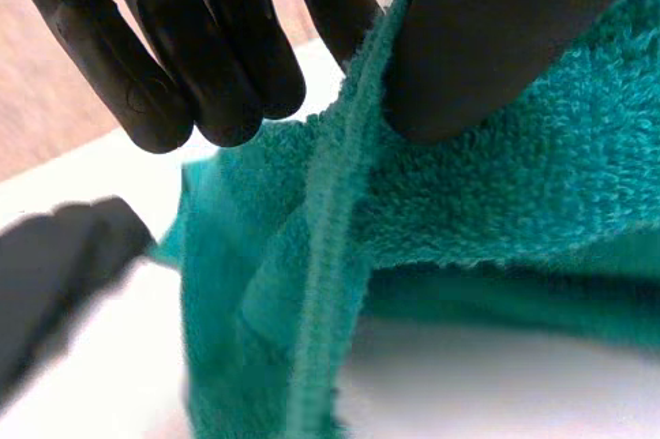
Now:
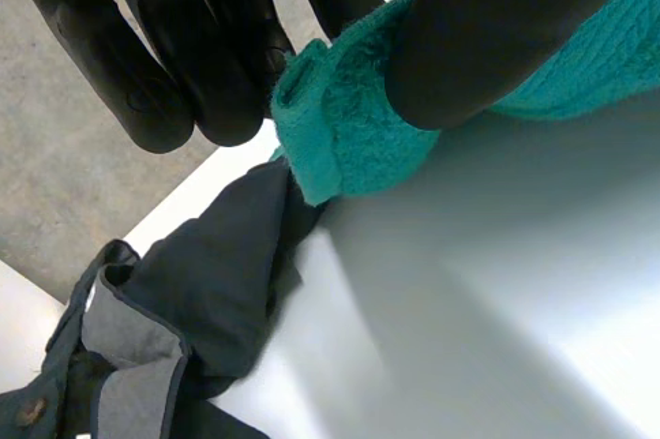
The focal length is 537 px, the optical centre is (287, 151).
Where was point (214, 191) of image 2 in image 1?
[44, 205]
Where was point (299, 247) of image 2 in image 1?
[82, 310]
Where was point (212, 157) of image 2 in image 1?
[61, 165]
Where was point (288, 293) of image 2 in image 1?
[43, 364]
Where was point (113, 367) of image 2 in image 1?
out of view
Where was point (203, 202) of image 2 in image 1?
[27, 213]
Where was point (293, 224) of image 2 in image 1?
[85, 283]
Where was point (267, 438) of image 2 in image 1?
out of view
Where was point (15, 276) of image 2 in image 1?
out of view
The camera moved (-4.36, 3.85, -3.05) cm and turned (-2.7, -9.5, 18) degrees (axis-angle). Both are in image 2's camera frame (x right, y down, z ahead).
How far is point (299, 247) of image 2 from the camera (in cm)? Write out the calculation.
Same point in image 1: (82, 310)
Lens distortion: small
Corrected for the turn = (82, 310) rotated by (2.7, 9.5, -18) degrees = (231, 316)
Shift in y = 316 - 247 = 69 px
Pixels from centre = 316 - 151 = 165 px
Depth = (focal length * move down - pixels from centre * move ahead) / shift = (537 * 3.85 - 165 * (-3.05)) / 69 = (2067.45 - (-503.25)) / 69 = 2570.7 / 69 = 37.3 cm
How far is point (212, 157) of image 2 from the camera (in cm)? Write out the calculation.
Same point in image 1: (61, 165)
Lens distortion: small
Corrected for the turn = (61, 165) rotated by (2.7, 9.5, -18) degrees = (169, 192)
Shift in x = 169 - 212 = -43 px
Pixels from centre = 169 - 287 = -118 px
Depth = (focal length * move right - pixels from centre * move ahead) / shift = (537 * (-4.36) - (-118) * (-3.05)) / (-43) = (-2341.32 - 359.9) / (-43) = -2701.22 / (-43) = 62.8 cm
